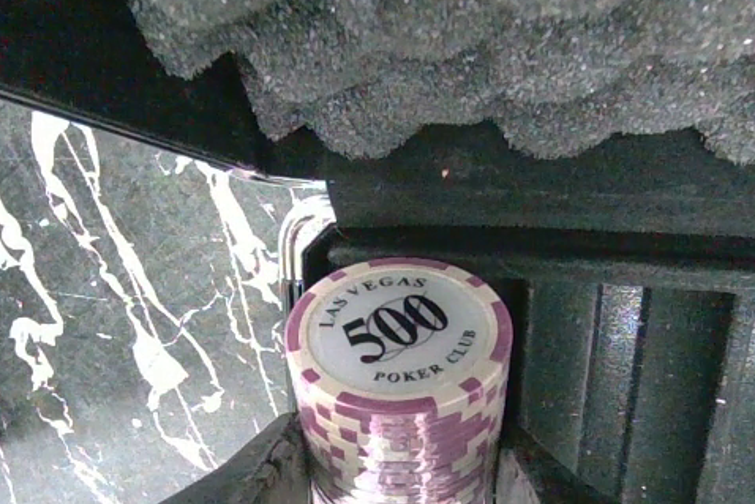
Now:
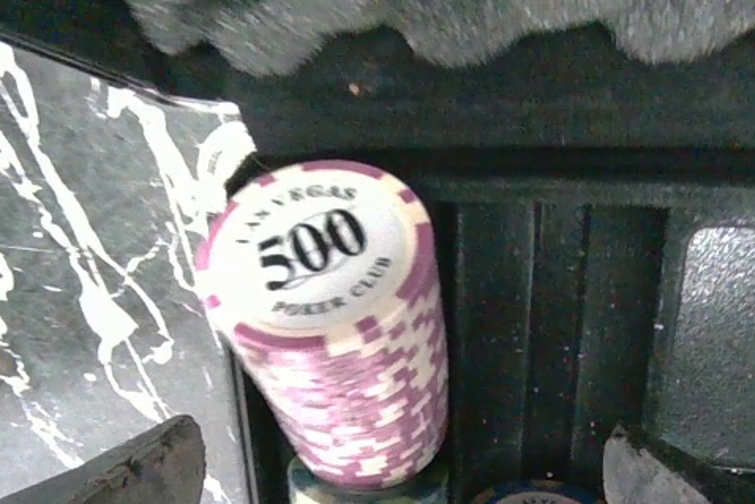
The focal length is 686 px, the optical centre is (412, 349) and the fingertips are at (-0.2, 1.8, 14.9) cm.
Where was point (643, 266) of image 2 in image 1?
[704, 341]
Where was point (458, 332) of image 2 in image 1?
[521, 395]
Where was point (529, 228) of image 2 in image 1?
[592, 299]
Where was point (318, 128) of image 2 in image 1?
[404, 206]
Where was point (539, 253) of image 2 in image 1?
[599, 322]
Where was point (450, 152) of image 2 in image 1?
[531, 233]
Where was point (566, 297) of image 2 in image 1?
[623, 365]
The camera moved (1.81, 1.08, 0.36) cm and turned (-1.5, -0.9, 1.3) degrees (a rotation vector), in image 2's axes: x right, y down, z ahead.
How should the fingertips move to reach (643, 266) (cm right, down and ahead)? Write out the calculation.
Same point in image 1: (704, 341)
Lens distortion: small
With the camera's turn undone = (704, 341) rotated by (1.5, 0.9, -1.3) degrees = (717, 316)
Disparity in x = 717 - 643 = 74 px
Pixels from centre = 717 - 412 = 305 px
Depth = (focal length · move right - pixels from centre · move ahead) / disparity = (686 · 1.81 - 305 · 0.36) / 74 = (1241.66 - 109.8) / 74 = 1131.86 / 74 = 15.3 cm
Right of the camera = (x - centre x) · depth / focal length = (643 - 412) · 15.3 / 686 = 5.2 cm
Down from the camera = (y - centre y) · depth / focal length = (266 - 349) · 15.3 / 686 = -1.9 cm
From the fingertips = (right, down, depth) - fingertips = (5.2, -1.9, 15.3) - (-0.2, 1.8, 14.9) = (5.4, -3.7, 0.4) cm
Is that point where the fingertips would close? no
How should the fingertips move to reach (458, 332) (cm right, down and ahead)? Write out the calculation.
Same point in image 1: (521, 395)
Lens distortion: small
With the camera's turn undone = (521, 395) rotated by (1.5, 0.9, -1.3) degrees = (533, 374)
Disparity in x = 533 - 458 = 75 px
Pixels from centre = 533 - 412 = 121 px
Depth = (focal length · move right - pixels from centre · move ahead) / disparity = (686 · 1.81 - 121 · 0.36) / 75 = (1241.66 - 43.56) / 75 = 1198.1 / 75 = 16.0 cm
Right of the camera = (x - centre x) · depth / focal length = (458 - 412) · 16.0 / 686 = 1.1 cm
Down from the camera = (y - centre y) · depth / focal length = (332 - 349) · 16.0 / 686 = -0.4 cm
From the fingertips = (right, down, depth) - fingertips = (1.1, -0.4, 16.0) - (-0.2, 1.8, 14.9) = (1.3, -2.2, 1.1) cm
Is that point where the fingertips would close? no
